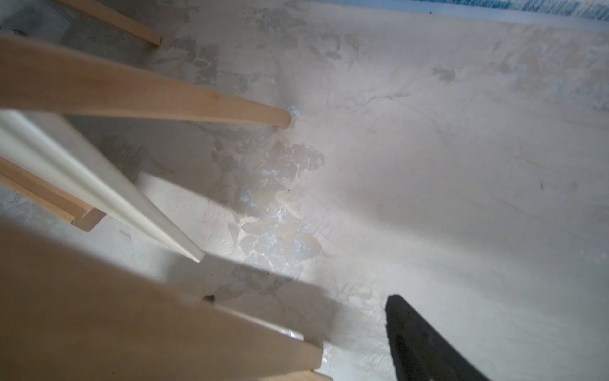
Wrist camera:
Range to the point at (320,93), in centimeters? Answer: Maybe 23.9 cm.
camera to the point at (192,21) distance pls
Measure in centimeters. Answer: Around 28.8 cm.
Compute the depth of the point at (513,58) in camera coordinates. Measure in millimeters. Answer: About 216 mm from the camera.
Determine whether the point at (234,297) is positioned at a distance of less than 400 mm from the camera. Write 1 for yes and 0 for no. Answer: 1
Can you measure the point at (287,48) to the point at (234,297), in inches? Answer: Best guess: 10.4 in.
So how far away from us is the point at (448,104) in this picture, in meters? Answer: Its depth is about 0.216 m.
